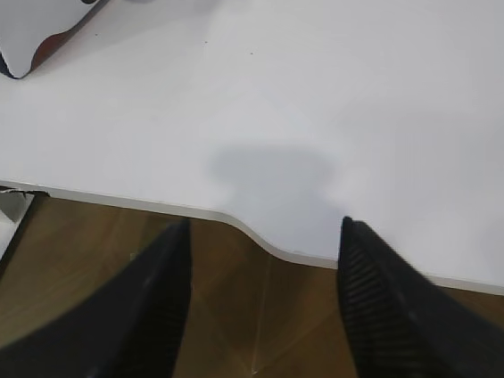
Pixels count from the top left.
Q: The bag at pixel (x=32, y=1) right of the gripper? Answer yes or no.
A: No
Q: From the tips of the fingers, how far forward along the approach axis is the bag at pixel (x=32, y=1)?
A: 30.3 cm
Q: How far up or down in the gripper frame must the TCP shift to be aligned with the bag at pixel (x=32, y=1)?
A: Up 4.0 cm
